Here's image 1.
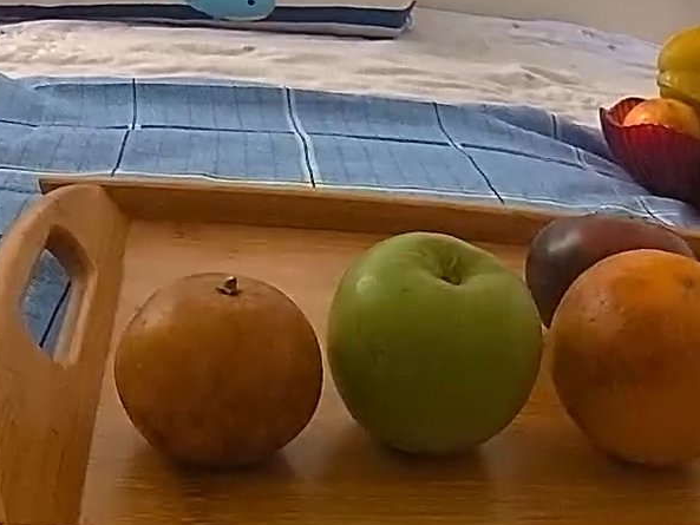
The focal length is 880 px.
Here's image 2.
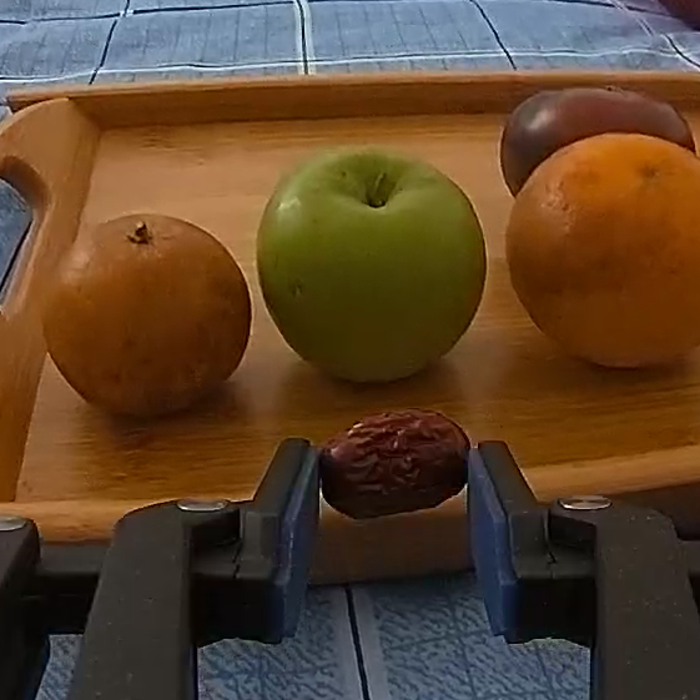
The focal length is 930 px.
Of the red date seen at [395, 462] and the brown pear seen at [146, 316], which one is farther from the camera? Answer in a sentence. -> The brown pear sits farther back.
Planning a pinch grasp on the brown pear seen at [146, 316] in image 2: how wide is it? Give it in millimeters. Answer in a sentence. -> I'd say 50 millimeters.
